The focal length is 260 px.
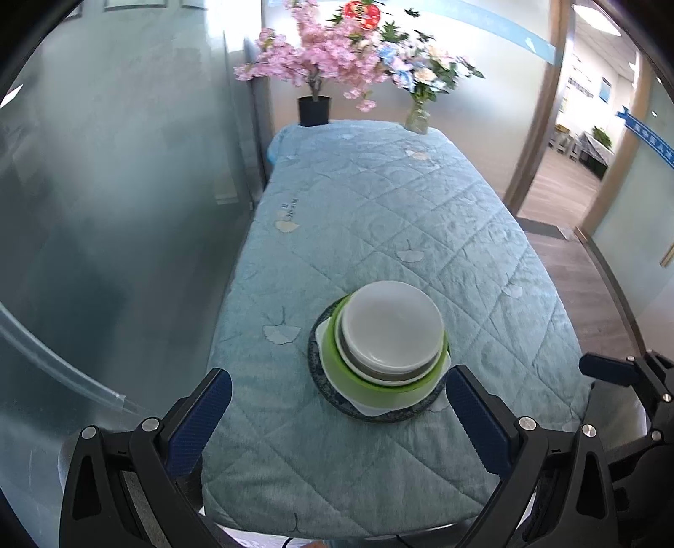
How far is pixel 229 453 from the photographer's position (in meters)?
0.23

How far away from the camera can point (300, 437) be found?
253 mm

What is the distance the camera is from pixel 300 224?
1.528 ft

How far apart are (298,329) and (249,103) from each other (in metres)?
0.91

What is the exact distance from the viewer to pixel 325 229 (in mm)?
460

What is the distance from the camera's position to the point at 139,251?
560 millimetres

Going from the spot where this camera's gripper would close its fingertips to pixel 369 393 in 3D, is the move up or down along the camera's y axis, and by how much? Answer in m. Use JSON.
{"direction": "down", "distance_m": 0.062}

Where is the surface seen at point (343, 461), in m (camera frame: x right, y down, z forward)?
(0.007, 0.184, 0.238)

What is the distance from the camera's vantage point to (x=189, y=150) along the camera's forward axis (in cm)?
68.1

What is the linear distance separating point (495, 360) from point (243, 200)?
1168 millimetres

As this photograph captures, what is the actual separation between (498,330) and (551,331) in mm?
126

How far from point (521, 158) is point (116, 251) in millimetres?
1790

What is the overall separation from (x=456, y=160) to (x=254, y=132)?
0.77 metres

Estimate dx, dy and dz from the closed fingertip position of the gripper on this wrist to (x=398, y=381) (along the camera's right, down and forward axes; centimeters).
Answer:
(5.7, 4.8, 9.4)

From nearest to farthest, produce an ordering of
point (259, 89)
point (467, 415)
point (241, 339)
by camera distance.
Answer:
1. point (467, 415)
2. point (241, 339)
3. point (259, 89)

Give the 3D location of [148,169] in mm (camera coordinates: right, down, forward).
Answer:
(-532, -346, 525)

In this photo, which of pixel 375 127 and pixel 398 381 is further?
pixel 375 127

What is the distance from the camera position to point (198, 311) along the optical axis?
2.951 feet

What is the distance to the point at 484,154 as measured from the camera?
1.06m

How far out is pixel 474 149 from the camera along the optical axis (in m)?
1.04

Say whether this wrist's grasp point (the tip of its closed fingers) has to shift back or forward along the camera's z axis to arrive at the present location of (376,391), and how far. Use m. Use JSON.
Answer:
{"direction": "forward", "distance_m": 0.095}

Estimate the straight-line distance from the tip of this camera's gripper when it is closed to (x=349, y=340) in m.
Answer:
0.11

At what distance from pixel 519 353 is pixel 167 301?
91.5cm

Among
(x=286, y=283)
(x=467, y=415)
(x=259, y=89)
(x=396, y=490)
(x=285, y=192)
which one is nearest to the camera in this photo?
(x=467, y=415)

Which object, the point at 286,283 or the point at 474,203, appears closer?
the point at 286,283

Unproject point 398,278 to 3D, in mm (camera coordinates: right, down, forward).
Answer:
(95, -20, 393)

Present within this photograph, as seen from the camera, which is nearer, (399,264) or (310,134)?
(399,264)
